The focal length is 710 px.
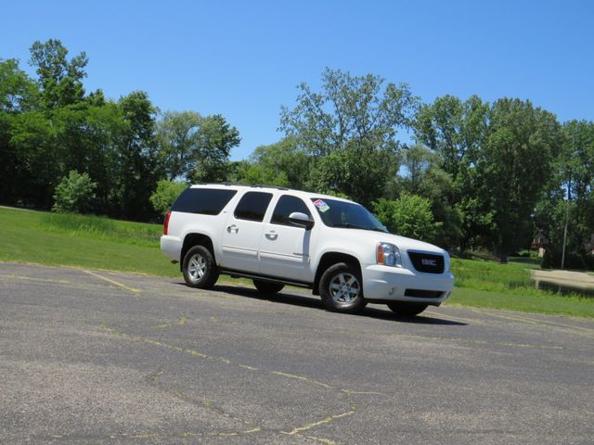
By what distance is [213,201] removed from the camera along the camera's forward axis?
14406 mm

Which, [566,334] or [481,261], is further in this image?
[481,261]

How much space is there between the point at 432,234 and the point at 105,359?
2774 inches

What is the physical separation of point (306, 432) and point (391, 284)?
7114mm

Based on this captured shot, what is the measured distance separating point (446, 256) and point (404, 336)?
325 centimetres

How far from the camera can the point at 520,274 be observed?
49094mm

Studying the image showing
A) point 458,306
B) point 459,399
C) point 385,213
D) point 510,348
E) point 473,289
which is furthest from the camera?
point 385,213

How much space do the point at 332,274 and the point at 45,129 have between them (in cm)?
7323

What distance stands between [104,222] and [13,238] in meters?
16.1

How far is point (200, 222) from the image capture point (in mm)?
14336

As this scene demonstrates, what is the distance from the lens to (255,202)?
13.8 m

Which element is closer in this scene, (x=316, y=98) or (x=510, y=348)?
(x=510, y=348)

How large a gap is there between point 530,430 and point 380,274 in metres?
6.53

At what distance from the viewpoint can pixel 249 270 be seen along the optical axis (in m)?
13.4

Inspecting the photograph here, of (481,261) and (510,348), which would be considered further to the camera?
(481,261)

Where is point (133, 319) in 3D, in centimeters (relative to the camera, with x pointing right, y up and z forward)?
(-201, -119, 873)

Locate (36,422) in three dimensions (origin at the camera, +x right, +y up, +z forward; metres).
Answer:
(-1.58, -1.22, 4.33)

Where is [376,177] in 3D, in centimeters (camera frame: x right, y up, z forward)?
(865, 491, 7769)

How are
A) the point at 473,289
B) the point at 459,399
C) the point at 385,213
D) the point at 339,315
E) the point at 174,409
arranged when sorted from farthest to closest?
the point at 385,213 > the point at 473,289 > the point at 339,315 > the point at 459,399 > the point at 174,409

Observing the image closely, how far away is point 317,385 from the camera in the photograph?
6.00 m

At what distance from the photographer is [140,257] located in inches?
902

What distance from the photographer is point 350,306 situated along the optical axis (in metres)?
11.9

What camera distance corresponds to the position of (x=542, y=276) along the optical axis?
191ft
